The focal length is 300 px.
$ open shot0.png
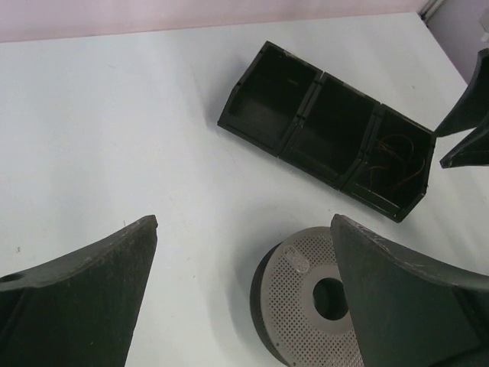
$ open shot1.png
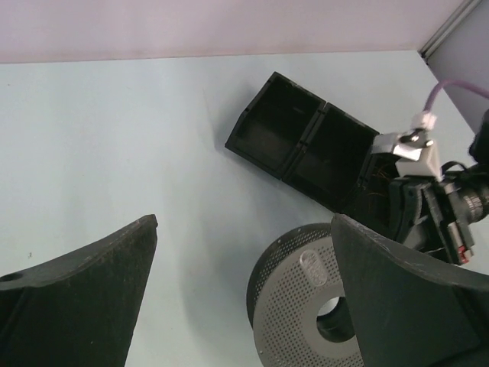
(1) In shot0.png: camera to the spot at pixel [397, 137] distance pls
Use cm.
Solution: 58.2
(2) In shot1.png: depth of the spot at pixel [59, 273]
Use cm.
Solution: 7.9
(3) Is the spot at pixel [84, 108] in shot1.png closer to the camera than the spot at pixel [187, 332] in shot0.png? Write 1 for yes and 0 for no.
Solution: 0
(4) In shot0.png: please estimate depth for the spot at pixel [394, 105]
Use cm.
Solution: 66.6
